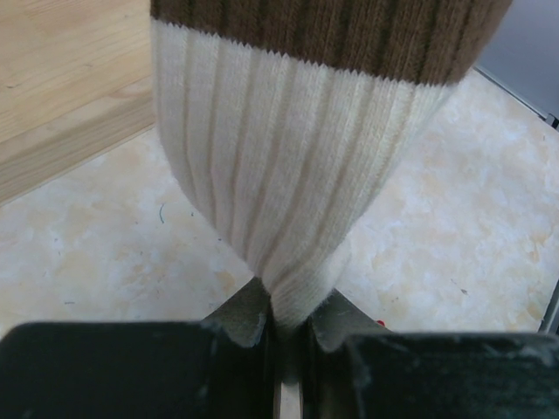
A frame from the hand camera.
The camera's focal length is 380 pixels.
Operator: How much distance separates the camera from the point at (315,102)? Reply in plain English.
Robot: The camera is 6.1 cm from the point at (315,102).
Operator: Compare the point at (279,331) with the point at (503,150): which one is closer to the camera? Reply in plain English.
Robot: The closer one is the point at (279,331).
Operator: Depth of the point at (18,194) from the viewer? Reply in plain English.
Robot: It's roughly 32.9 cm from the lens.
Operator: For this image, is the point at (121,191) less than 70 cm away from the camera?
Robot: Yes.
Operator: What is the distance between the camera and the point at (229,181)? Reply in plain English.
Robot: Depth: 7.4 cm.
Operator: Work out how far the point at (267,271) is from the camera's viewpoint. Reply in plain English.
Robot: 8.2 cm from the camera.
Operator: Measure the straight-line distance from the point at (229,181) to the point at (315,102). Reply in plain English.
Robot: Best guess: 2.3 cm.
